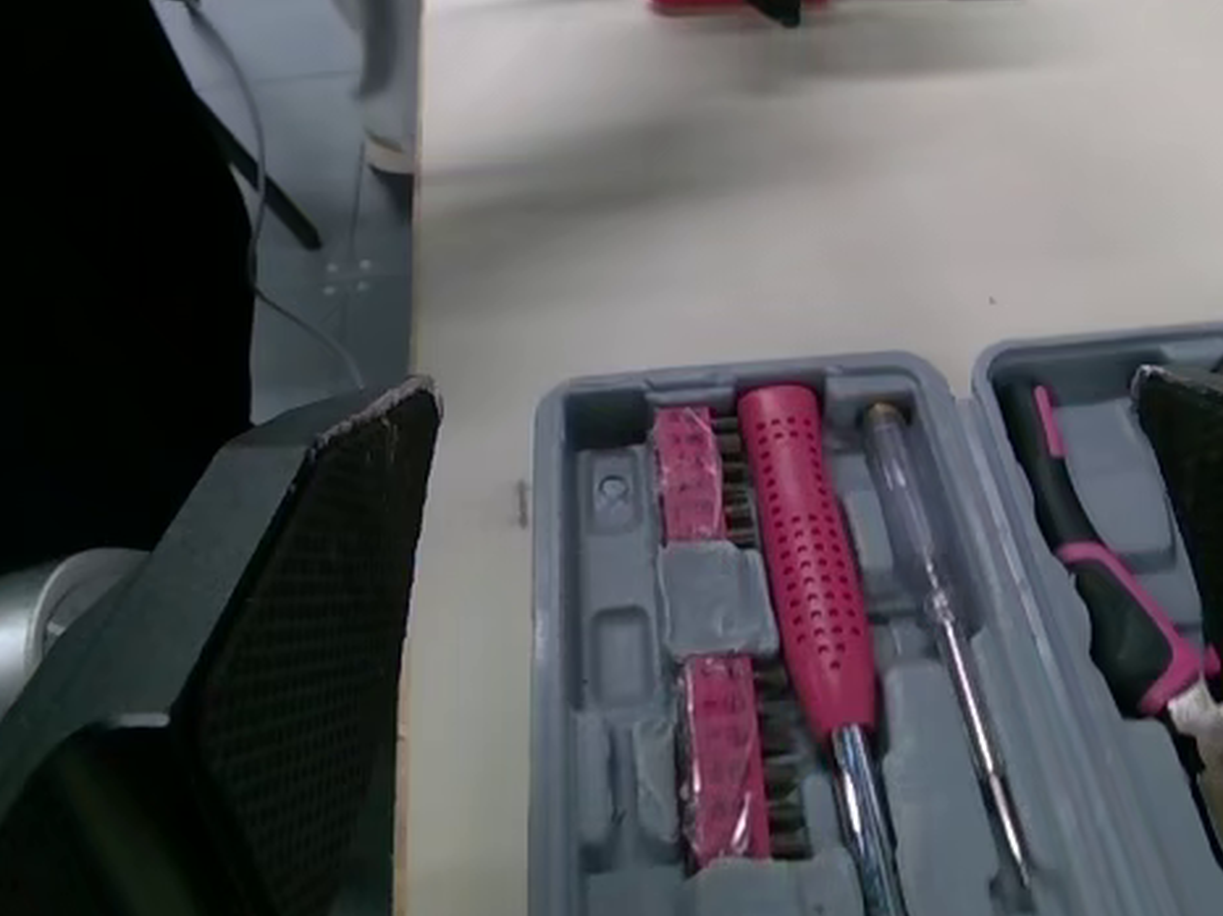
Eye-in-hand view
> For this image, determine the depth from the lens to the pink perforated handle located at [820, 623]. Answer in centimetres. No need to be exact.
Depth: 25 centimetres.
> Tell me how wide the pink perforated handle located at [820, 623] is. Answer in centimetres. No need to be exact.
About 2 centimetres, judging by the image.
